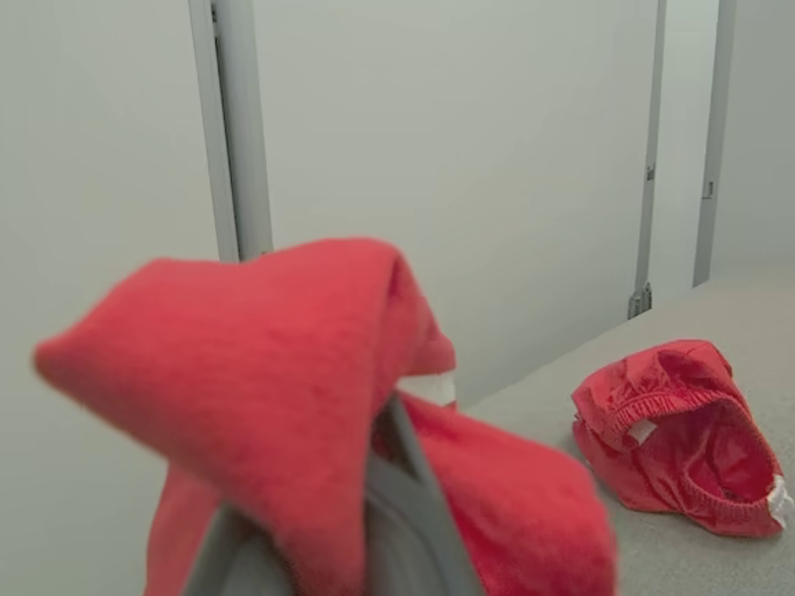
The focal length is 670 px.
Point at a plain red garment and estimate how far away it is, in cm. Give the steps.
Location: (670, 439)
Endpoints: (629, 357), (717, 533)
Size in the image = √((717 - 629)² + (533 - 357)²) = 197 px
True size ≈ 13.1 cm
Distance from the camera = focal length × true size / size in the image = 670 × 13.1 / 197 = 44.6 cm
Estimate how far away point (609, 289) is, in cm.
146.8
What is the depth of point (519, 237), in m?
1.16
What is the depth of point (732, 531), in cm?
44.3
